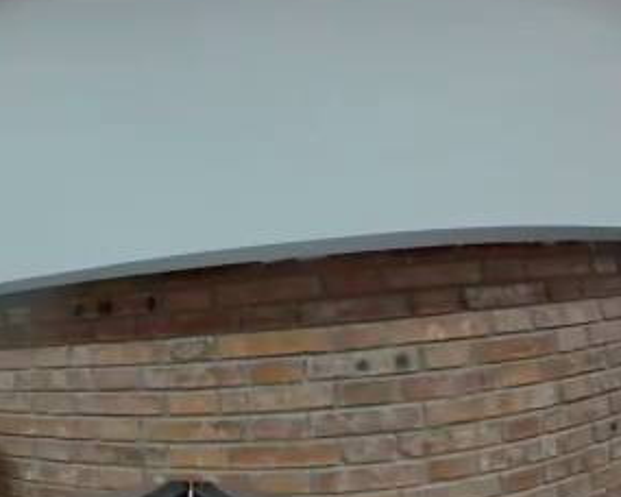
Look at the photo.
Find the real distance, not the image one, between the point at (327, 203) and the point at (5, 341). I need it in cm. Number only.
Answer:
86.8
So how far away from us is the point at (386, 474) in this picture, in cm? Number only.
Answer:
60.4
How far from the camera would you say the point at (205, 27) is, in cm? Number only.
Answer:
77.7
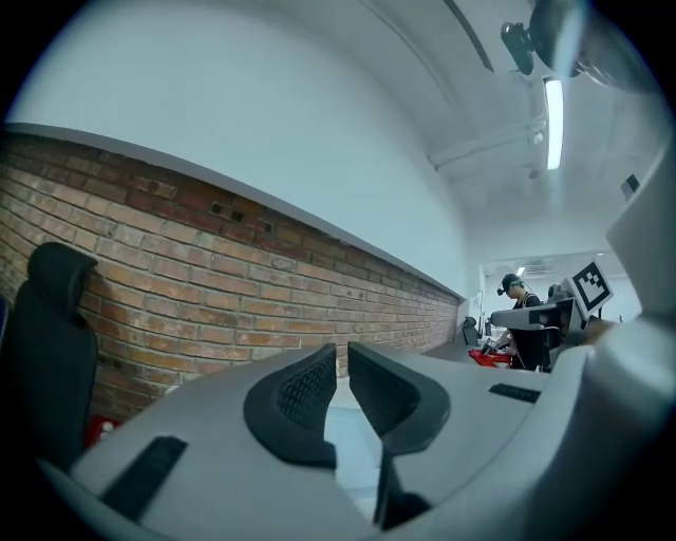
Find the real distance, not the image one, between the point at (468, 321) and the point at (436, 291). I need it in cm. Number only.
Answer:
117.4
So how far away from us is the point at (452, 152) in this picture, in cm? Number only.
Answer:
125.9
How far from the camera would you say the point at (436, 291) is, in cm? Number only.
Answer:
162.6
